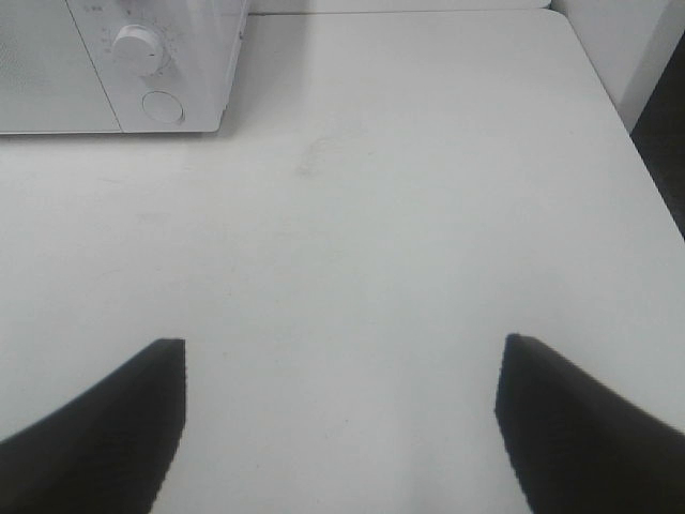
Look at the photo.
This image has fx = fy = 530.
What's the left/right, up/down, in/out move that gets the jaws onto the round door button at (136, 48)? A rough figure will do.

left 16 centimetres / up 6 centimetres / forward 36 centimetres

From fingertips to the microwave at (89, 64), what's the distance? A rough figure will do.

44 centimetres

